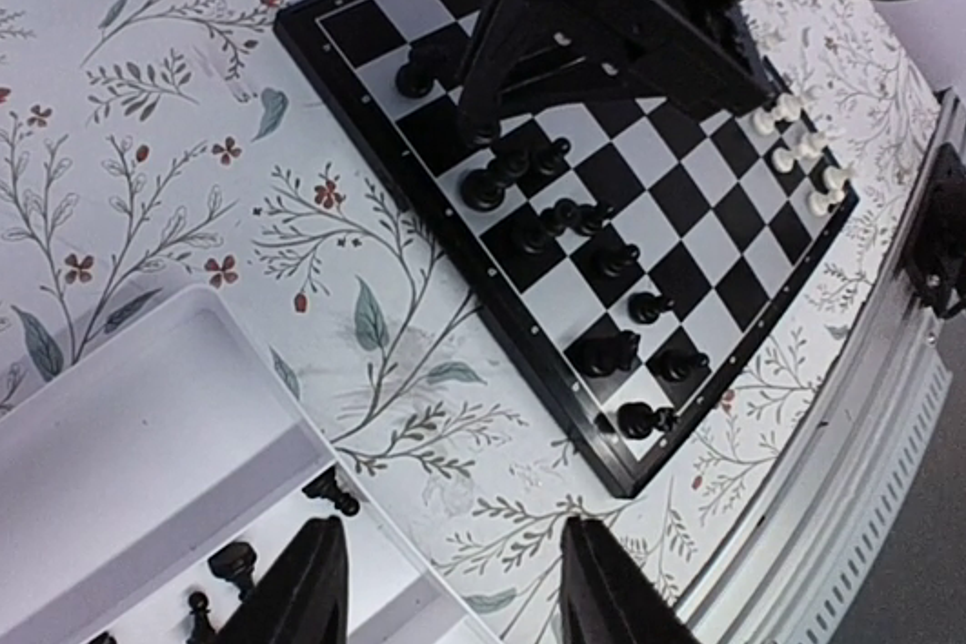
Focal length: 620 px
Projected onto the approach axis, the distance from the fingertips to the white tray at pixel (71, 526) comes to 6.1 centimetres.
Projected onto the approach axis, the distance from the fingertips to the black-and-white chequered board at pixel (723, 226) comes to 22.8 centimetres.
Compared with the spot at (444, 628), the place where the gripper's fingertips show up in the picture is higher.
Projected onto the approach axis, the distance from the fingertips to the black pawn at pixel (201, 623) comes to 4.6 centimetres.
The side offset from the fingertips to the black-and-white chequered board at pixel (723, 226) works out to 14.7 centimetres right.
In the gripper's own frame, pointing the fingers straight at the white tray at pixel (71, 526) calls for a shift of 15.0 centimetres left and 10.0 centimetres down.
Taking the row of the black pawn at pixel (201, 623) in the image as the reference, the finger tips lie above it.
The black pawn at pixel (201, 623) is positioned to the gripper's left.
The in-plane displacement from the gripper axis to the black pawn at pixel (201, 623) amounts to 9.7 centimetres left and 13.1 centimetres down.
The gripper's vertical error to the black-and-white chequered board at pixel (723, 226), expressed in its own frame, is 4.8 centimetres down.
